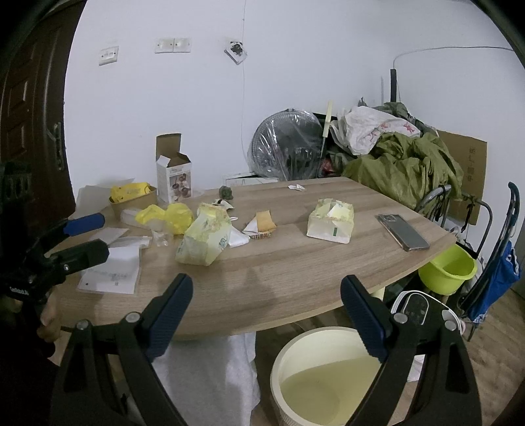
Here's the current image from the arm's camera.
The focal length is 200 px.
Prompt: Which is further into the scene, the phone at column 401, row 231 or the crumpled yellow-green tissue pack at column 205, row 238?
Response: the phone

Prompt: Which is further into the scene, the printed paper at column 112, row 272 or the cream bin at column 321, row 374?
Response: the cream bin

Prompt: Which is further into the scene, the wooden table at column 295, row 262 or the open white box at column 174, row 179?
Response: the open white box

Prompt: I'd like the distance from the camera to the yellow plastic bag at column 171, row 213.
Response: 42.6 cm

